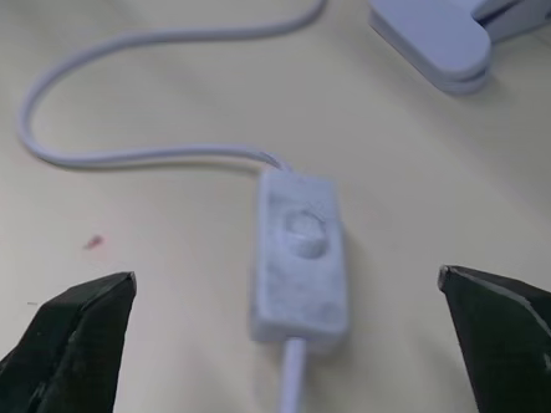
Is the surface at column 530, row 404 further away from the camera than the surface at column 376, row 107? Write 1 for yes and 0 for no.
0
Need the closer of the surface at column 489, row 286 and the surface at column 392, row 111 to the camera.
The surface at column 489, row 286.
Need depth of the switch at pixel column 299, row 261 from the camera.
14.2 centimetres.
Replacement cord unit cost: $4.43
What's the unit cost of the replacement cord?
$4.43
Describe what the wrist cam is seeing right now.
A white inline switch with a round button sits on a pale surface, with its cable looping off toward the top of the frame. Dark gripper fingers show at the lower left and right, and part of another white object is at the top right. There's also a small reddish mark on the surface at left.
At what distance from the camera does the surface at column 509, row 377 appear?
7.8 centimetres.
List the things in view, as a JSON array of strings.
["inline switch", "cable", "white rounded object", "gripper fingers", "pale surface", "reddish mark"]
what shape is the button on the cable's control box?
Round
